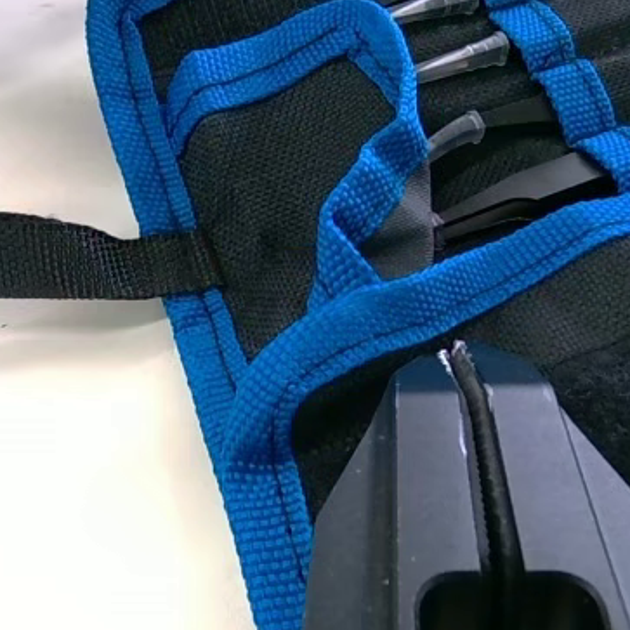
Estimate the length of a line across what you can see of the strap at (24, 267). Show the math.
Real size ≈ 1.5 cm
Edge pixels: (23, 213), (25, 297)
Size in the image = √((25 - 23)² + (297 - 213)²) = 84 px
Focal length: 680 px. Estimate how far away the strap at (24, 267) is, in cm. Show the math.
Distance from the camera = focal length · real size / size in the image = 680 · 1.5 / 84 = 12.1 cm
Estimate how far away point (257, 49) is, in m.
0.140
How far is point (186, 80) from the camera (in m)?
0.138
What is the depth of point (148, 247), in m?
0.127
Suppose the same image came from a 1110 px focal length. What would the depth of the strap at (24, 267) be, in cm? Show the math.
Distance from the camera = focal length · real size / size in the image = 1110 · 1.5 / 84 = 19.8 cm
